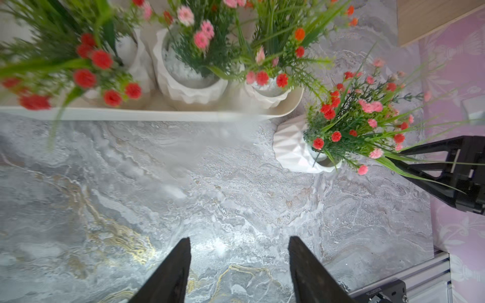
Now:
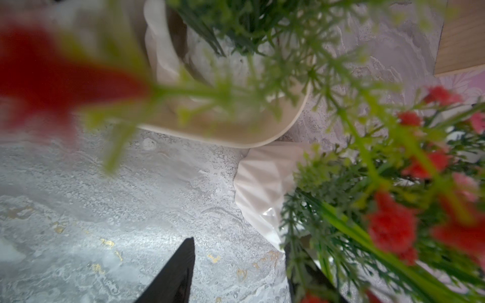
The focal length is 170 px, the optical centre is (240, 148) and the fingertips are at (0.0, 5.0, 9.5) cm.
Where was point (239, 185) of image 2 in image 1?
[277, 145]
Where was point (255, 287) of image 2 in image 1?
[299, 212]
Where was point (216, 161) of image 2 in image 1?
[260, 137]
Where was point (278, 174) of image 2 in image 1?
[298, 128]
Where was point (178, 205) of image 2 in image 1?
[246, 164]
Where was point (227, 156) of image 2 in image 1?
[266, 133]
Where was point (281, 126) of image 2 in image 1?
[292, 106]
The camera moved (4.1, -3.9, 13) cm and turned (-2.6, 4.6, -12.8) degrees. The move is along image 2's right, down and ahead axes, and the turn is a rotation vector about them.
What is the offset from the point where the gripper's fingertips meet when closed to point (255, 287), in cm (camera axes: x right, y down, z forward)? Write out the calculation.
In image 1: (299, 212)
Lens distortion: small
Without the rotation = (299, 212) rotated by (2.6, -4.6, 12.8) degrees = (269, 212)
Shift in y = 212 − 287 = -75 px
Pixels from centre = 212 − 148 = 64 px
Depth = (focal length × move down − pixels from centre × move ahead) ÷ shift = (170 × (-3.9) − 64 × 13) ÷ (-75) = (-663 − 832) ÷ (-75) = -1495 ÷ (-75) = 19.9 cm
Right of the camera ≈ 1.8 cm
Down from the camera ≈ 15.1 cm
Offset = (right, down, depth) − fingertips = (1.8, 15.1, 19.9) − (0.0, 5.0, 9.5) = (1.8, 10.1, 10.4) cm
Would closing now pinch that exact spot? no
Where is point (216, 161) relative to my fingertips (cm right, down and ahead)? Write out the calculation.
In image 1: (260, 137)
Lens distortion: small
Without the rotation = (260, 137) rotated by (2.6, -4.6, 12.8) degrees = (249, 133)
Shift in x = 249 − 216 = 33 px
Pixels from centre = 249 − 240 = 9 px
Depth = (focal length × move right − pixels from centre × move ahead) ÷ shift = (170 × 4.1 − 9 × 13) ÷ 33 = (697 − 117) ÷ 33 = 580 ÷ 33 = 17.6 cm
Right of the camera = (x − centre x) × depth ÷ focal length = (216 − 240) × 17.6 ÷ 170 = -2.5 cm
Down from the camera = (y − centre y) × depth ÷ focal length = (161 − 148) × 17.6 ÷ 170 = 1.3 cm
Offset = (right, down, depth) − fingertips = (-2.5, 1.3, 17.6) − (0.0, 5.0, 9.5) = (-2.5, -3.7, 8.1) cm
Would closing now pinch that exact spot? no
